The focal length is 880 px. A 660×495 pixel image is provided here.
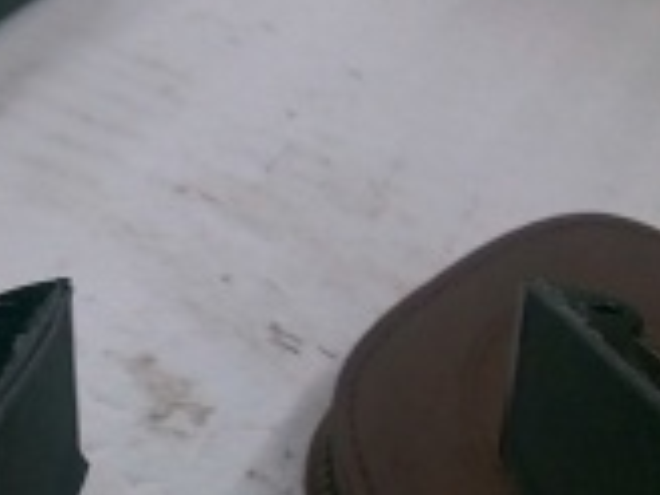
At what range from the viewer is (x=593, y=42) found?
1.056 ft

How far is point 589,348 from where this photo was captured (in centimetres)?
9.2

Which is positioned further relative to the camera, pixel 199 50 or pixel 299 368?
pixel 199 50

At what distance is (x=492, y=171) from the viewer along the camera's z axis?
253mm

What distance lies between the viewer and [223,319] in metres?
0.19

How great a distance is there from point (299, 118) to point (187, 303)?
8.0 cm

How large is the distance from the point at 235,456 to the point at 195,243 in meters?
0.06

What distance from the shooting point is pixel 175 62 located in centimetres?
25.9

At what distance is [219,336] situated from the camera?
0.615ft

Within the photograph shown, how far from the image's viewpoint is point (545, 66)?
30.3 centimetres

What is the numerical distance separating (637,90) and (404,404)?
19.1cm

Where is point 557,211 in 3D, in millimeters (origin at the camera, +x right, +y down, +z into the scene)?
(60, -9, 247)

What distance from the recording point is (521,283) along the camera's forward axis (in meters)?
0.18

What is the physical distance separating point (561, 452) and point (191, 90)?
0.18 m

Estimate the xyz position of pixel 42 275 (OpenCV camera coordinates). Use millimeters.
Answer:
(-64, 6, 188)

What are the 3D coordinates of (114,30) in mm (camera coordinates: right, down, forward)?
(-65, -65, 264)

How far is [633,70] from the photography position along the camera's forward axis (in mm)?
312

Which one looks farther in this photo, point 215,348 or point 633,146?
point 633,146

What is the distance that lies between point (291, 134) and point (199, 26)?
57mm

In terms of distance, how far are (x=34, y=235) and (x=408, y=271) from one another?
0.09 m

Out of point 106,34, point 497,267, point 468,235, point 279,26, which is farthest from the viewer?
point 279,26

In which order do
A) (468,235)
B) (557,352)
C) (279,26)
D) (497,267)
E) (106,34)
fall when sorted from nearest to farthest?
1. (557,352)
2. (497,267)
3. (468,235)
4. (106,34)
5. (279,26)
